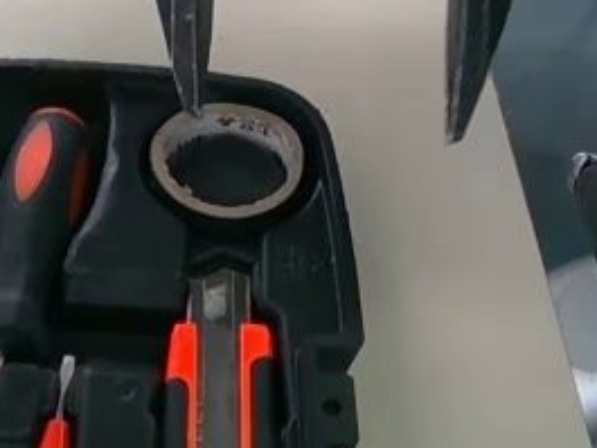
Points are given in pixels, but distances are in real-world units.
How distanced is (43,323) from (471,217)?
6.06 inches

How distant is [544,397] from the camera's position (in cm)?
28.0

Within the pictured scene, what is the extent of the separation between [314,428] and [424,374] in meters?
0.060

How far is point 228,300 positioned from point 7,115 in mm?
106

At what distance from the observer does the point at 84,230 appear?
0.265m

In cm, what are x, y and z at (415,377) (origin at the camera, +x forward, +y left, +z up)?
(27.9, -3.5, -4.6)

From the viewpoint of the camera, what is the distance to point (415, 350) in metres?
0.285

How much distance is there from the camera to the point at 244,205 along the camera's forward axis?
0.913ft

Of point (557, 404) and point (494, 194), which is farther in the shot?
point (494, 194)

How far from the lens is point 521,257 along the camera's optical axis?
0.312 m

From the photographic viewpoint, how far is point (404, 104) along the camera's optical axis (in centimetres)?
35.1

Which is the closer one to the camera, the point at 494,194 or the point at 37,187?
the point at 37,187

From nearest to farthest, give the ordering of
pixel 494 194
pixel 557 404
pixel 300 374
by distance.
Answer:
pixel 300 374
pixel 557 404
pixel 494 194

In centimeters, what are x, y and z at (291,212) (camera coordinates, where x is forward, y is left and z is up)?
(28.3, 0.3, 0.4)

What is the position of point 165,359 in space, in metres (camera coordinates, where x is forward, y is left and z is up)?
(0.255, 0.038, -0.038)

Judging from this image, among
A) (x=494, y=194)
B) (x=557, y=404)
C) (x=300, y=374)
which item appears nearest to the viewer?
(x=300, y=374)

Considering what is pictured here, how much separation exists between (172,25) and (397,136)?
4.31 inches

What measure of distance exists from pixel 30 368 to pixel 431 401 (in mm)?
118

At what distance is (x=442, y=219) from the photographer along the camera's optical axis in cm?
31.8

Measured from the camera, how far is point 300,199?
11.28 inches

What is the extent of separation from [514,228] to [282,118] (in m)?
0.090

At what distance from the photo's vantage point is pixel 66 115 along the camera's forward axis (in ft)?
0.954
